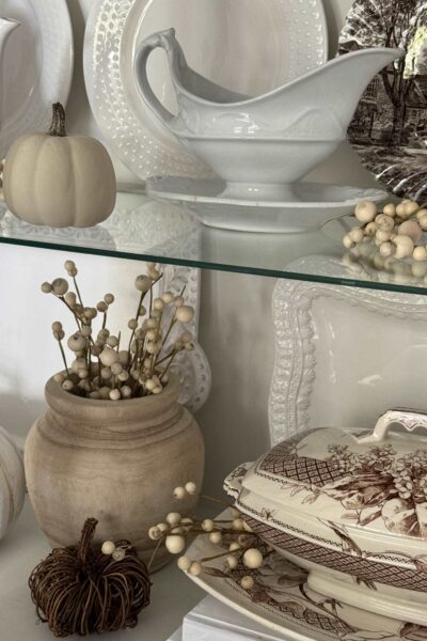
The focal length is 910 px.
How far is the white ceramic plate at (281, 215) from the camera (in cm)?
62.7
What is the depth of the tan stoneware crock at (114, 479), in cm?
70.9
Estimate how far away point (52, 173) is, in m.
0.651
